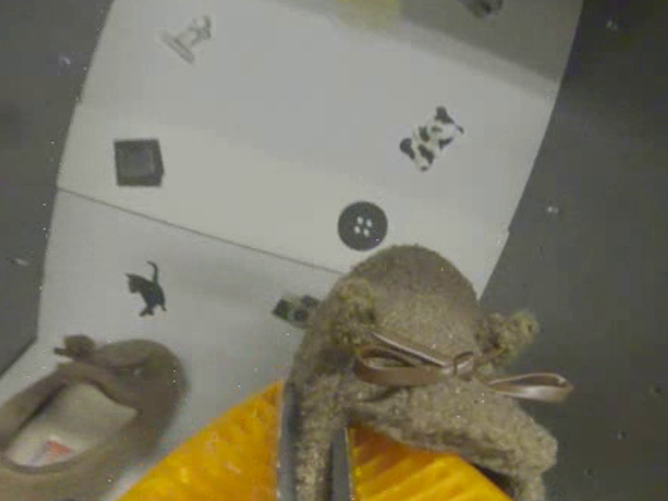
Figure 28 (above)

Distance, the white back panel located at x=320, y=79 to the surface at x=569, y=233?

Approx. 21.3 cm

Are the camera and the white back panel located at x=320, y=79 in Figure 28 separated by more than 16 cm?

Yes

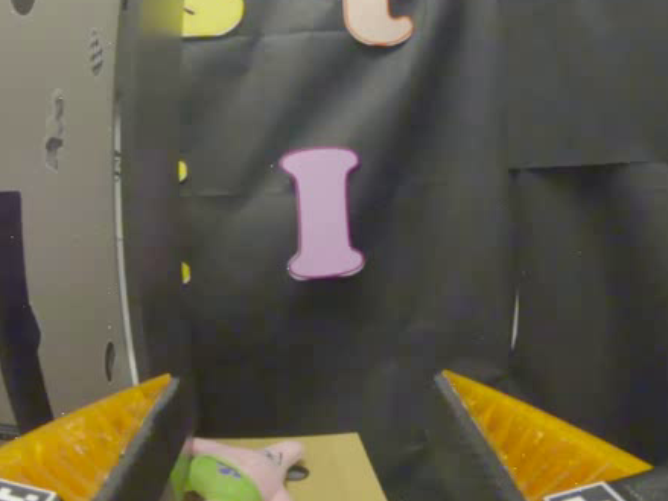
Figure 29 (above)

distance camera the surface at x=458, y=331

Approx. 109.8 cm

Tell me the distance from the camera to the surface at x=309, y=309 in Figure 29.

Approx. 107.3 cm

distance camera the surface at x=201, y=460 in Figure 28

Approx. 9.9 cm

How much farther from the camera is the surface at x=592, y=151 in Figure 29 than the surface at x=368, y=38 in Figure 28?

47.3 cm

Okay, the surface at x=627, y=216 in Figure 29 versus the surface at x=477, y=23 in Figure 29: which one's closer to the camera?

The surface at x=627, y=216 in Figure 29

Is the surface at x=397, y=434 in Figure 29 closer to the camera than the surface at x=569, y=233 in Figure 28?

No

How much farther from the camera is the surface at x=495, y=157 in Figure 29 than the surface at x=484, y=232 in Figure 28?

67.6 cm

